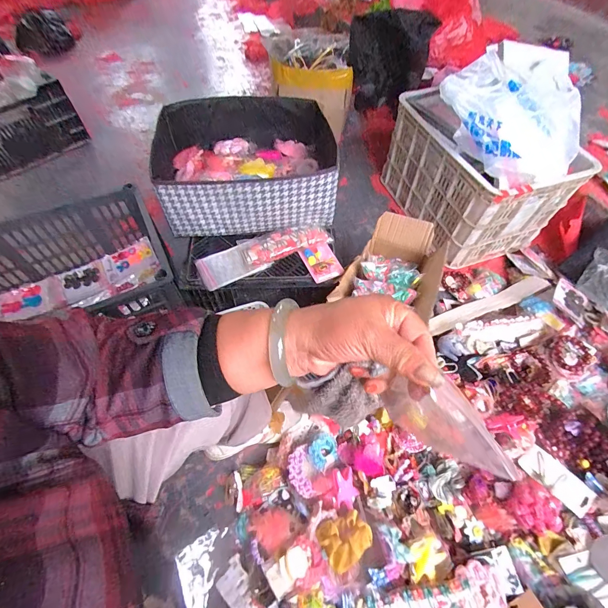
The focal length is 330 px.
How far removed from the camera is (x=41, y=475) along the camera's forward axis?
22.9cm

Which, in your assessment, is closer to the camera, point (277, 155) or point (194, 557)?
point (194, 557)

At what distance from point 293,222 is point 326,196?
113 millimetres

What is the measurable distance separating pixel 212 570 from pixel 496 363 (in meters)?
0.775

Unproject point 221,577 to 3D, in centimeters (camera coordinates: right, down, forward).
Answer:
(-15.9, 52.8, 63.1)

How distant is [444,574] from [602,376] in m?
0.562

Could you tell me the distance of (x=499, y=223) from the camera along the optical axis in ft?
2.985

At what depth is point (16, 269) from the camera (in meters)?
0.852

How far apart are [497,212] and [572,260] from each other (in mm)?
372

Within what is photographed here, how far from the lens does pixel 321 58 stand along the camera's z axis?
116.4cm

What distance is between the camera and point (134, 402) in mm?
280

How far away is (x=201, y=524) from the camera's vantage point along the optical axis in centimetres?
67.5

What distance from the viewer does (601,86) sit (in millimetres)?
1257

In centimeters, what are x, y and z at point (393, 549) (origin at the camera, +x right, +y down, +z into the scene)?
(16.6, 45.5, 60.8)

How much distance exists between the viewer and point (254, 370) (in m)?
0.279

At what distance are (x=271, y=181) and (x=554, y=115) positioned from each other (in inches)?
29.68

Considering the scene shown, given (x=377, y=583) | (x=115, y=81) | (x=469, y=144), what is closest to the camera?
(x=377, y=583)

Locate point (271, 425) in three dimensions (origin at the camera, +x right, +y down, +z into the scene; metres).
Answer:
(-0.071, 0.268, 0.721)

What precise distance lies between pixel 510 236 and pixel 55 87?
1702 millimetres

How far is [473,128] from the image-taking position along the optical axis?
77.6 centimetres

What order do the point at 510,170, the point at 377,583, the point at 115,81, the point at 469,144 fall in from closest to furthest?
the point at 377,583
the point at 510,170
the point at 469,144
the point at 115,81

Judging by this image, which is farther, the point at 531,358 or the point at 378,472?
the point at 531,358

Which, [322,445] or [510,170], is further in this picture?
[510,170]
